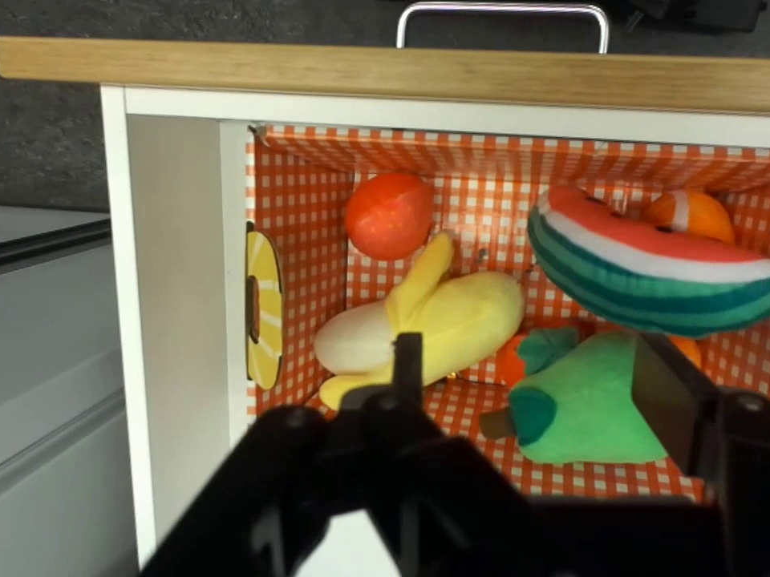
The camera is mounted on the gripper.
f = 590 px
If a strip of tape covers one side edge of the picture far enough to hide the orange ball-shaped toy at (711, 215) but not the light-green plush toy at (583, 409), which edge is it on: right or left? right
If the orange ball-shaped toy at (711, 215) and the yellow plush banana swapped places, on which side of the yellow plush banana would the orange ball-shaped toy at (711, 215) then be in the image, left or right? left
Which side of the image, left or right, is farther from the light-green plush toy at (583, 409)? left
